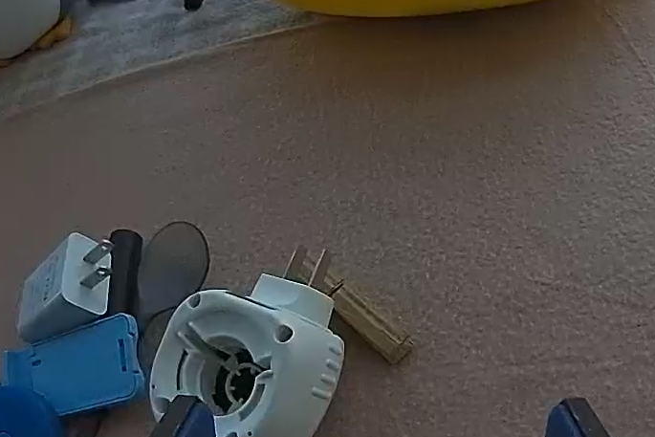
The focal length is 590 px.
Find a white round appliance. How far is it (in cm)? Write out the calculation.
Pixel: (248, 382)
Opposite edges: (161, 339), (331, 403)
Span in pixels = √((331 - 161)² + (403 - 339)²) = 182 px
Real span ≈ 6.0 cm
Depth = focal length · real span / span in pixels = 590 · 6.0 / 182 = 19.5 cm
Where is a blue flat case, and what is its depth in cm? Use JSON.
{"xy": [80, 363], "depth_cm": 22.2}
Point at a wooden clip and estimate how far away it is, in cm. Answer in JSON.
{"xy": [369, 326], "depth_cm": 21.3}
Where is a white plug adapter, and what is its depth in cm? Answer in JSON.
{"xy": [67, 293], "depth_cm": 21.6}
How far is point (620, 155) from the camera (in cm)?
25.0
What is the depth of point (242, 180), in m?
0.280
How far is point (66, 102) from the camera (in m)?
0.352
